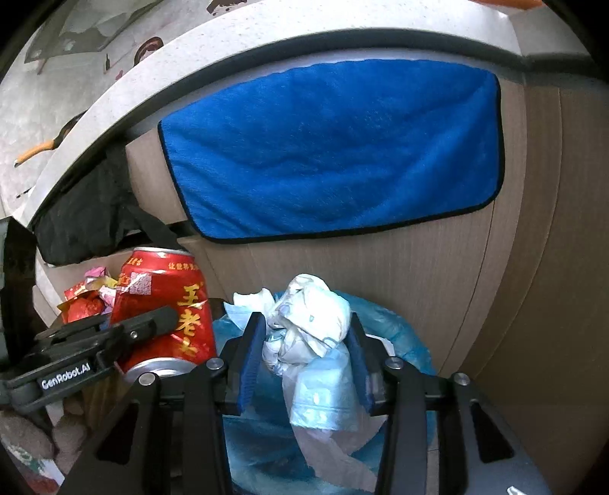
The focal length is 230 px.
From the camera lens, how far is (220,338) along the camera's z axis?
0.237m

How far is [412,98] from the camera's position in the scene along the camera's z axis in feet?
0.495

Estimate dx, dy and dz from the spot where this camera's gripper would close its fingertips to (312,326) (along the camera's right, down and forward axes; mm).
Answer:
(3, -7, -31)

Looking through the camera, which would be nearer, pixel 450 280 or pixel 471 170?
pixel 471 170

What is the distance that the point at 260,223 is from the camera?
0.790 feet

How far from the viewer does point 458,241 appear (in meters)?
0.229

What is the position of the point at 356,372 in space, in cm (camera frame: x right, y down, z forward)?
(2.2, 4.6, 8.4)

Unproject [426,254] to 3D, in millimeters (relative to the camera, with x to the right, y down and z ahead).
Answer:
(144, -4, 246)

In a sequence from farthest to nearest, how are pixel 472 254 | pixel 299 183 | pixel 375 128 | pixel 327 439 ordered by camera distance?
1. pixel 472 254
2. pixel 299 183
3. pixel 375 128
4. pixel 327 439

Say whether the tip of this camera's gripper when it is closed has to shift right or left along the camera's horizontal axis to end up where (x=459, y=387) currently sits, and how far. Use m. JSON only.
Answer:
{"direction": "right", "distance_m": 0.052}

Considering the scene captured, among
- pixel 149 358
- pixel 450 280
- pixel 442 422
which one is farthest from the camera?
pixel 450 280

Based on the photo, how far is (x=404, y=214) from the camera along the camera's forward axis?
0.703 ft

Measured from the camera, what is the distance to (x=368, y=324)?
23.1 cm

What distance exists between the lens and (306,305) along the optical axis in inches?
4.10

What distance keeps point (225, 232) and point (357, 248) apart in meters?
0.151

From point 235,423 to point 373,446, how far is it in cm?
11.5

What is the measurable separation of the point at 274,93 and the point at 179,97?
4.61 inches

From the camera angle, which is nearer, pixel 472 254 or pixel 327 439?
pixel 327 439

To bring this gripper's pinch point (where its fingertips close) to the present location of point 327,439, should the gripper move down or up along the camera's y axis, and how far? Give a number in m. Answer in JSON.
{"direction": "down", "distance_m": 0.044}

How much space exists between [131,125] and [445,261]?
0.429 m

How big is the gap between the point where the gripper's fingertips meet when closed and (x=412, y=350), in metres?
0.127

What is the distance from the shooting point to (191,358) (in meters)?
0.133

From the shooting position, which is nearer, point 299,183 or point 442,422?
point 442,422

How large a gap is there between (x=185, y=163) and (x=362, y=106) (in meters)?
0.184

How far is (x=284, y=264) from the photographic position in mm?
282

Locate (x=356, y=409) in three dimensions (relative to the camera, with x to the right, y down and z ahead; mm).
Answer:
(23, 64, 82)

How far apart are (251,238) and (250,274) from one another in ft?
0.201
